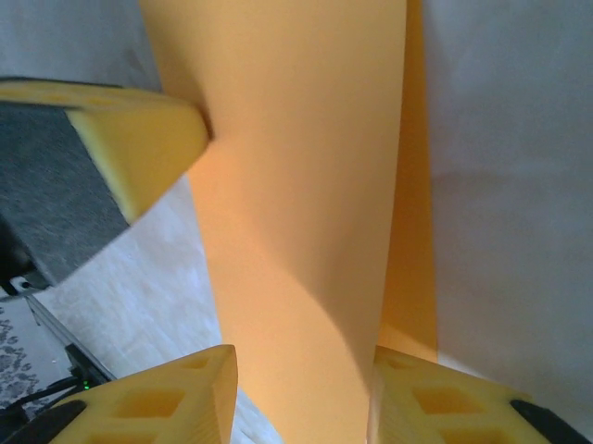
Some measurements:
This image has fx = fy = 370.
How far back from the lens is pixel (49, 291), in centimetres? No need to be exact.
Maybe 45 cm.
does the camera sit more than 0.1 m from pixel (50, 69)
yes
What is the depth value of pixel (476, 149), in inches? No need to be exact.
Around 3 in.
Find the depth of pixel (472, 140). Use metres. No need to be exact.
Close to 0.07 m.
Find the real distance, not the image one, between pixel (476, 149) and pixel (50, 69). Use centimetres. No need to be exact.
Just about 23 cm.
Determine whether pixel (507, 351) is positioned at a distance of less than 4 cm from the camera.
no
